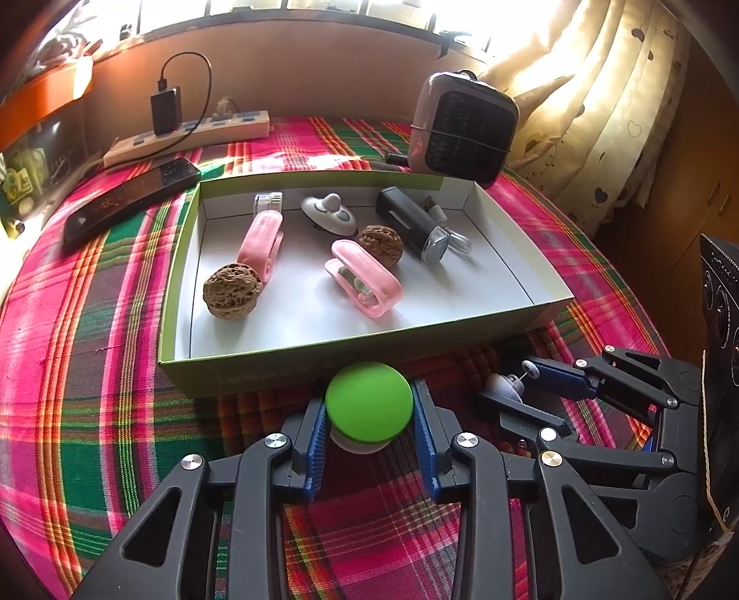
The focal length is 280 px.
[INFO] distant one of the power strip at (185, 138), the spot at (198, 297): The power strip at (185, 138).
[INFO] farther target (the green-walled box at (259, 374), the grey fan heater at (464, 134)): The grey fan heater.
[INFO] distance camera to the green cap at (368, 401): 100 millimeters.
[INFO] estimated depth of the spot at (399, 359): 139 millimeters.
